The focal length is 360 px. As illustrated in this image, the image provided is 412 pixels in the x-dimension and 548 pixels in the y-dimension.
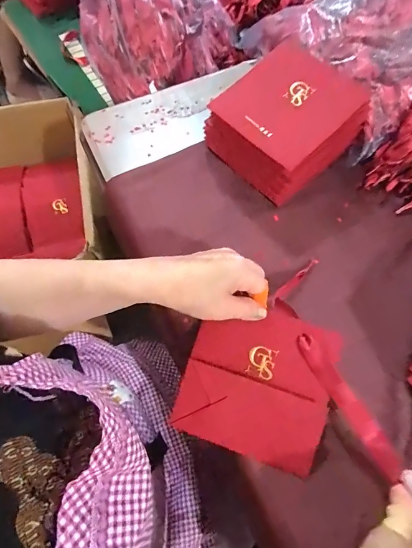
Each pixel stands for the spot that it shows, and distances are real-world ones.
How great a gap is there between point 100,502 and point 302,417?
190 mm

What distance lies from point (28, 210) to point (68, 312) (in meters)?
0.504

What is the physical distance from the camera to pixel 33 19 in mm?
1044

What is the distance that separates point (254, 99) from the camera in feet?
1.428

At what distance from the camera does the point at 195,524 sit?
47.5cm

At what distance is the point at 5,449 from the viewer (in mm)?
217

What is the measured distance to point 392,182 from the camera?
0.472 m

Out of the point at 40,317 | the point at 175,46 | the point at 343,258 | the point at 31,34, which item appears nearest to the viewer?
the point at 40,317

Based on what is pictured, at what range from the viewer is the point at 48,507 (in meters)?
0.223

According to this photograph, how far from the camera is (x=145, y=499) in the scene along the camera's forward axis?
0.878ft

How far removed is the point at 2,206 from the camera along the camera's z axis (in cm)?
73.6

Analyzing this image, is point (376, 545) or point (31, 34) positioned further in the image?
point (31, 34)

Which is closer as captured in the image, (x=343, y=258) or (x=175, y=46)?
(x=343, y=258)

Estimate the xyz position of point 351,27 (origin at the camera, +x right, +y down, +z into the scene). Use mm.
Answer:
(191, -323, 466)

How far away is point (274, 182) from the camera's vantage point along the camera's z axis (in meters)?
0.433

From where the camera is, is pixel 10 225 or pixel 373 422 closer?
pixel 373 422

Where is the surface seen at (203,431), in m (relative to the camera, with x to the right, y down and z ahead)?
(-0.003, 0.155, 0.351)

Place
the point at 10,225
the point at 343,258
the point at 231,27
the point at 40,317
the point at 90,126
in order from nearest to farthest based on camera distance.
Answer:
the point at 40,317 → the point at 343,258 → the point at 90,126 → the point at 10,225 → the point at 231,27

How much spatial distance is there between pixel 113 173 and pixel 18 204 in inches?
14.26

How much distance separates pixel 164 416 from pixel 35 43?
117.4cm

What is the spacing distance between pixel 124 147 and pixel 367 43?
351mm

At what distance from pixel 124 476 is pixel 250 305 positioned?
178mm

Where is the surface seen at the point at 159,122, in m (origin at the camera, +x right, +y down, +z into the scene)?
(-0.069, -0.228, 0.533)
